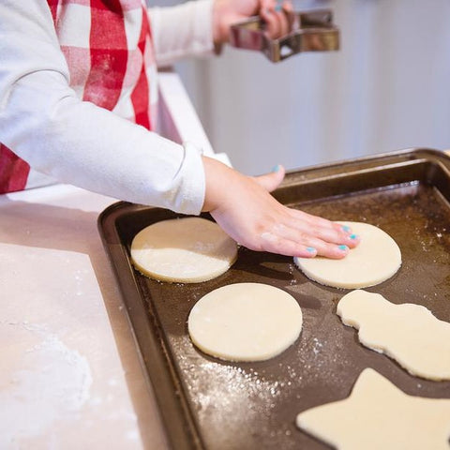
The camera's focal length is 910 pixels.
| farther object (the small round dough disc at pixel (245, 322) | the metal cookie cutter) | the metal cookie cutter |
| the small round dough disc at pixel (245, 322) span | 0.073 m |
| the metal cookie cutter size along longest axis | 0.098 m |
